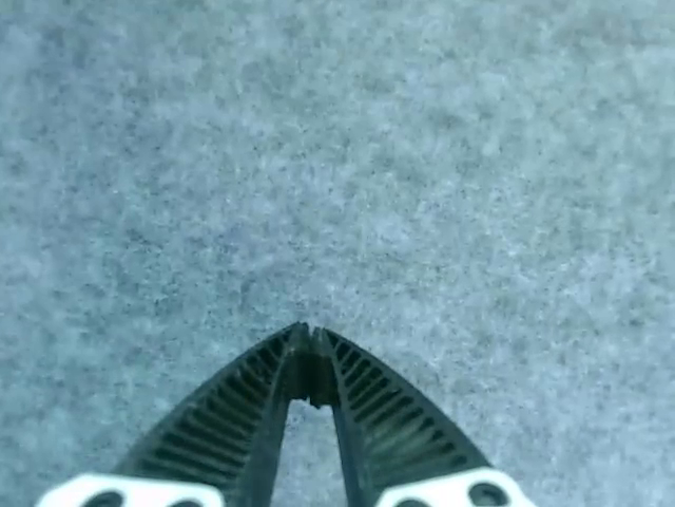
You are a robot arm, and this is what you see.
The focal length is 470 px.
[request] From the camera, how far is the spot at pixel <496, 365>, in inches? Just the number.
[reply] 5.3
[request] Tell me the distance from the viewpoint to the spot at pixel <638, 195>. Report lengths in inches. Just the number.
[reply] 5.6
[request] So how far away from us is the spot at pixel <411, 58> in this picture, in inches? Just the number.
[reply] 5.8
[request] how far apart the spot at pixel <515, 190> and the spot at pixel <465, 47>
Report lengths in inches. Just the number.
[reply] 1.9
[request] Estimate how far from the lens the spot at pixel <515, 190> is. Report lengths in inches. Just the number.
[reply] 5.6
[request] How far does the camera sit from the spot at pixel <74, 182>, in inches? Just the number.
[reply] 5.5
